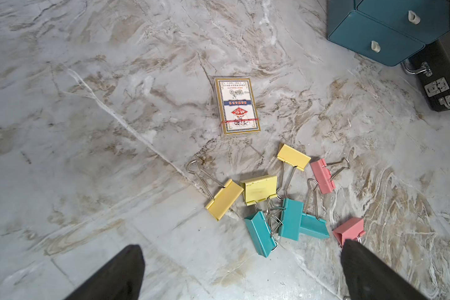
- Which edge of the pink clip at [350, 231], right or left as the camera sees it, should a person grab to hold it at the end nearest the gripper?
= left
- Suppose the robot is aiming for the yellow binder clip at [226, 196] but is positioned above the pink clip at [350, 231] by mistake. To fix this, should it move left or right?
= left
